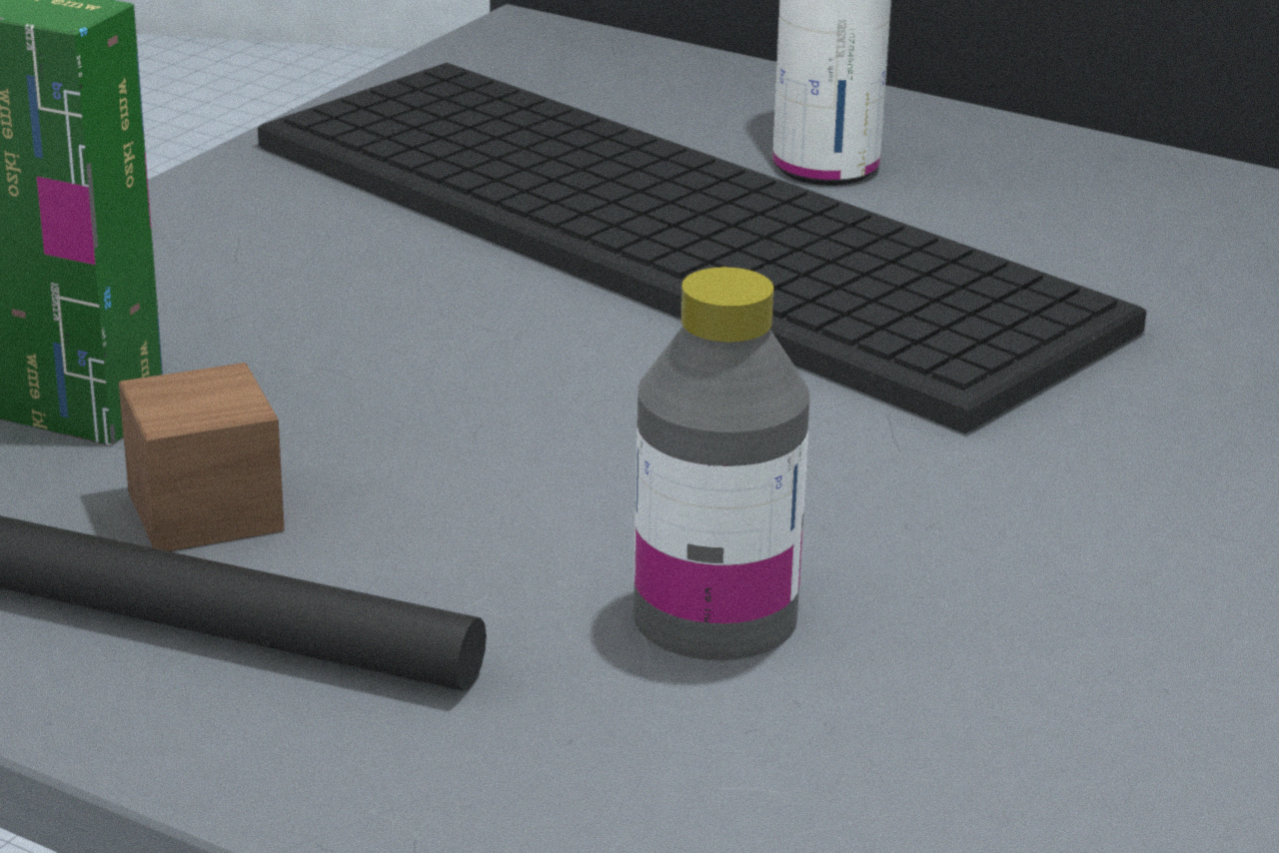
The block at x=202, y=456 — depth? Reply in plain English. Judging by eye, the block at x=202, y=456 is 91 cm from the camera.
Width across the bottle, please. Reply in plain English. The bottle has a width of 6 cm.
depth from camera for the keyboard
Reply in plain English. Judging by eye, the keyboard is 117 cm from the camera.
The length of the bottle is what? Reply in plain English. In the real world, the longest dimension of the bottle is about 13 cm.
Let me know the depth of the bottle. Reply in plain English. Judging by eye, the bottle is 84 cm from the camera.
